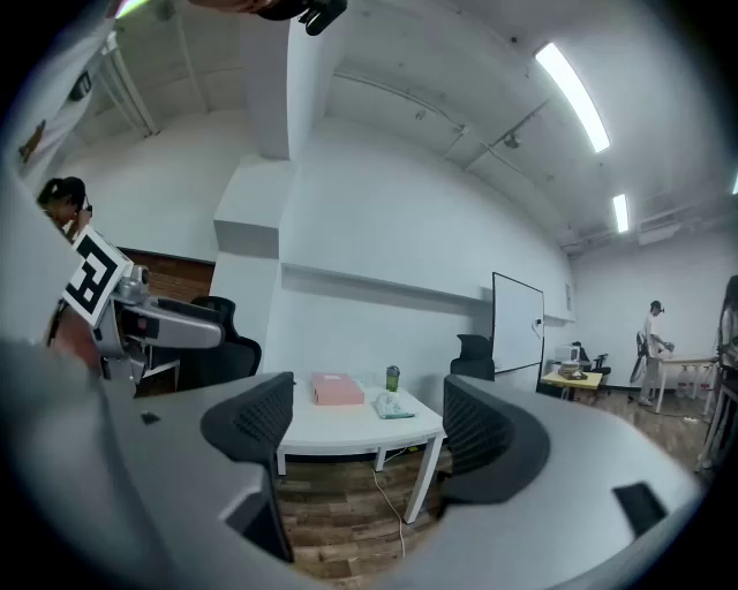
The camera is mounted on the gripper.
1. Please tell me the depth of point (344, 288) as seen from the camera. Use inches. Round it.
49
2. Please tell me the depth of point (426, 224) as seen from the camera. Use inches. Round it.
53
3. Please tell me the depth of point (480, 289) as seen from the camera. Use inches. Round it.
57
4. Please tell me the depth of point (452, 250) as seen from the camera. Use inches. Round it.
55
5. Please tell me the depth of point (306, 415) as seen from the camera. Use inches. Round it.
24
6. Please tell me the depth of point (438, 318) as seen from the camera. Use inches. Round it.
57
